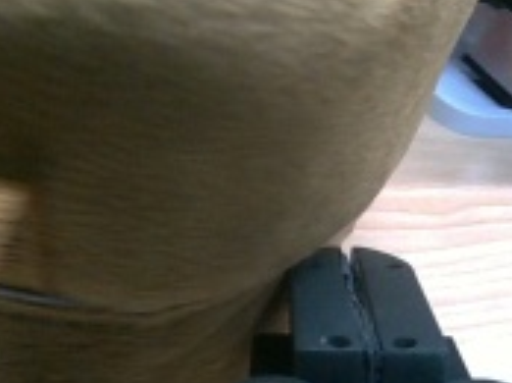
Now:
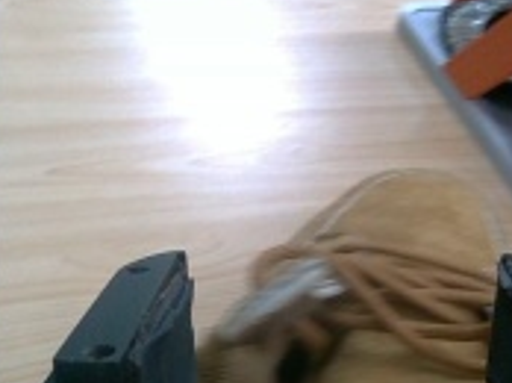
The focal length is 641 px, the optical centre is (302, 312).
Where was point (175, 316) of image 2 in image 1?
on the gripper
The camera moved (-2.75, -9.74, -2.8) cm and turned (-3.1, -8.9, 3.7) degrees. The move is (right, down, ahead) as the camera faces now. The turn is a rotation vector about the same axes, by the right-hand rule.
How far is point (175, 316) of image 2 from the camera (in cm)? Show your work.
Match in image 1: it moves with the camera, so can't triangulate
Depth ≈ 9.4 cm
